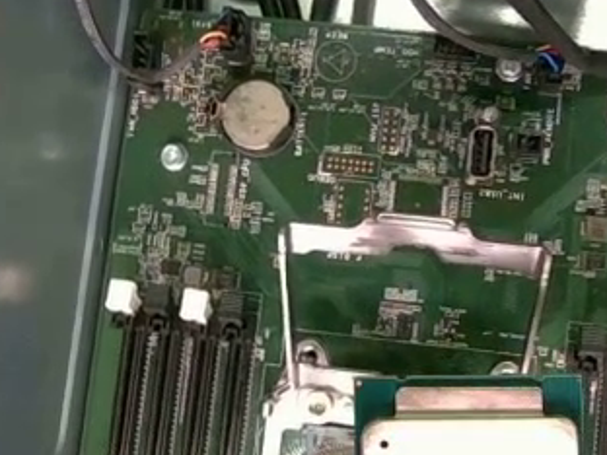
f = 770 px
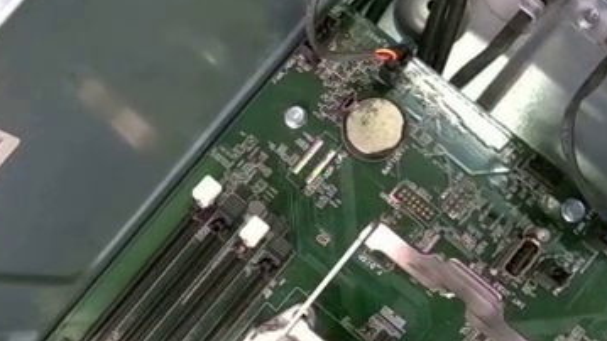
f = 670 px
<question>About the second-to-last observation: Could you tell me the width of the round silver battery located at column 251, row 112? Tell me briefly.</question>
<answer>0.02 m, roughly.</answer>
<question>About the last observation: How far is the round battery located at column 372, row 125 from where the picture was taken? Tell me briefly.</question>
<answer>0.23 m, roughly.</answer>
